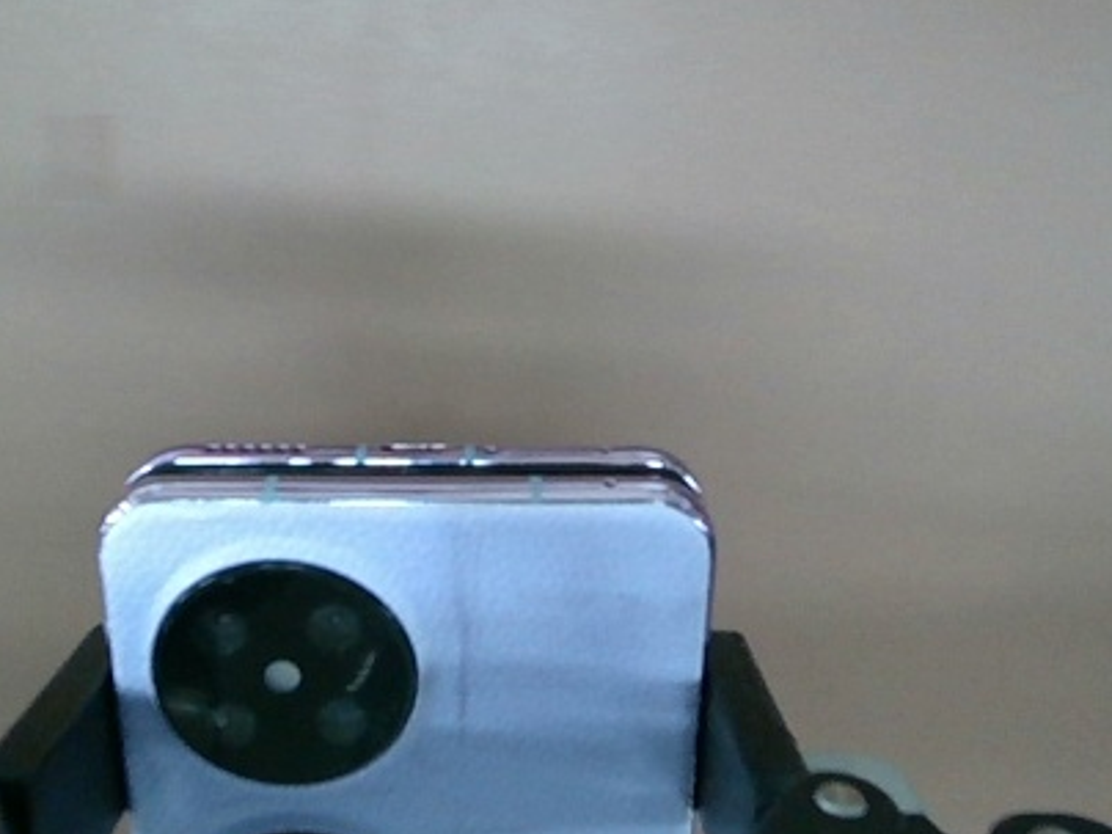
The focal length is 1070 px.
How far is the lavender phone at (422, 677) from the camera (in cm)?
13.3
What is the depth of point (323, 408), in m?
0.381
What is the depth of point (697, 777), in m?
0.140
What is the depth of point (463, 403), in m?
0.385
